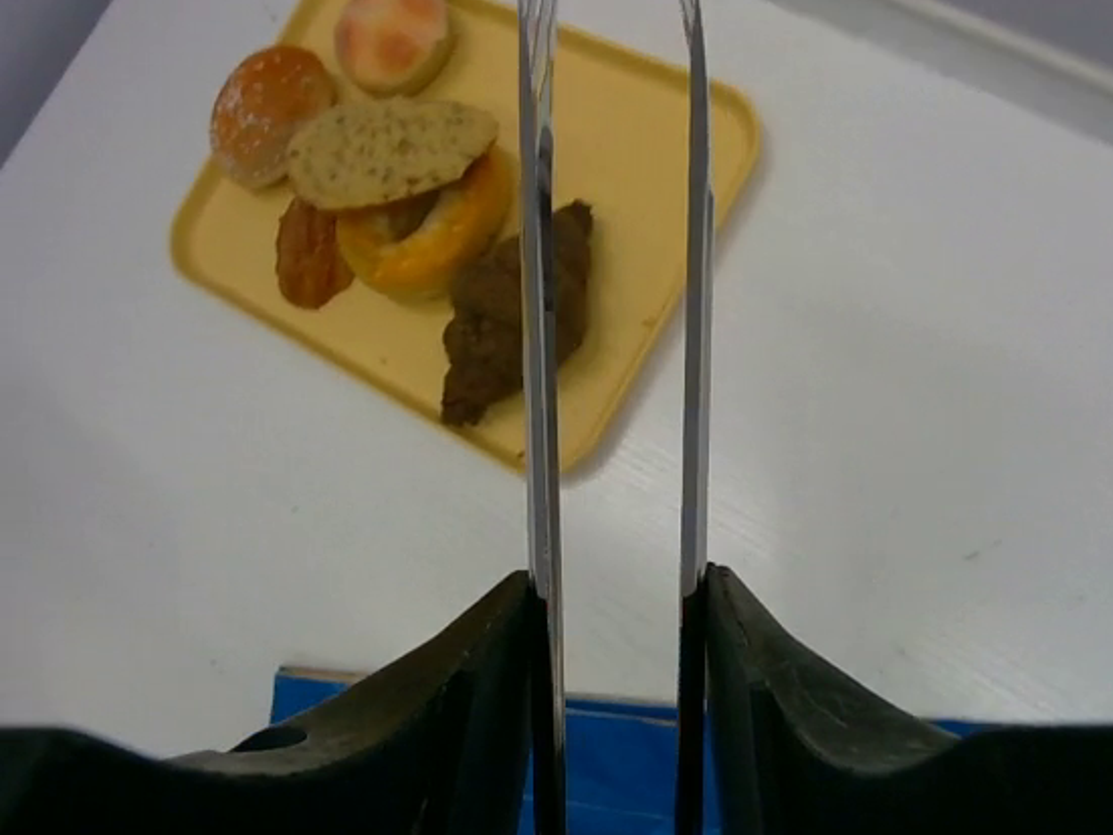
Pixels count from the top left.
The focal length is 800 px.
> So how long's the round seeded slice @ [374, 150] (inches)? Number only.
3.9
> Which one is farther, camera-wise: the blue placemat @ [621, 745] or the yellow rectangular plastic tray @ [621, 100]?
yellow rectangular plastic tray
